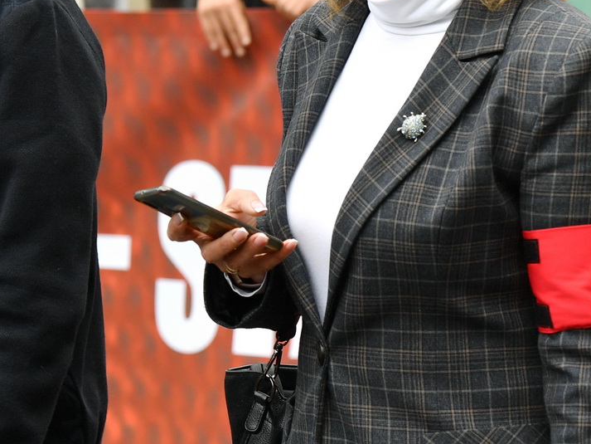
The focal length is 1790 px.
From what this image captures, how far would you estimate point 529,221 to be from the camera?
269 cm

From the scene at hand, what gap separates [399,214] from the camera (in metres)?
2.74

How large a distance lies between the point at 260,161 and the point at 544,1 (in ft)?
9.94

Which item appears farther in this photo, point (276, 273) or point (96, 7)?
point (96, 7)

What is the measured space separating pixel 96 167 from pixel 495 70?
2.61 feet

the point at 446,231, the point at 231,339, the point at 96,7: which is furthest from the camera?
the point at 96,7

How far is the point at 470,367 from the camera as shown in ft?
9.04

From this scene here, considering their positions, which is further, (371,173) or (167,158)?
(167,158)

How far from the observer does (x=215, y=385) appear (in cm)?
596

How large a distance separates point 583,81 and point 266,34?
10.4 feet

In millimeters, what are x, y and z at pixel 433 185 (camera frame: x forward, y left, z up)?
(2730, -210, 56)

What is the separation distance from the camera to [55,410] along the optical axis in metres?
3.21

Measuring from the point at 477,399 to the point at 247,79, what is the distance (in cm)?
323

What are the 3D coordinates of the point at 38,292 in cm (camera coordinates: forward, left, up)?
(305, 43, -12)

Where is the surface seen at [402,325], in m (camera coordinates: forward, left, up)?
(2.78, -0.17, -0.16)

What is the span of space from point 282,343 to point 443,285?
491 millimetres

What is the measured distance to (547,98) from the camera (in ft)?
8.83

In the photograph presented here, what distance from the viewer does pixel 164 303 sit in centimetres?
604

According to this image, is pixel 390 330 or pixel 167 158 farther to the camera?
pixel 167 158

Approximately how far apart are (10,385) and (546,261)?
93cm

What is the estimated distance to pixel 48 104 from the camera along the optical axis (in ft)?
10.1

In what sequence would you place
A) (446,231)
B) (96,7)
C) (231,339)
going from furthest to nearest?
(96,7) → (231,339) → (446,231)

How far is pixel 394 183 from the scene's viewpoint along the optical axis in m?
2.76
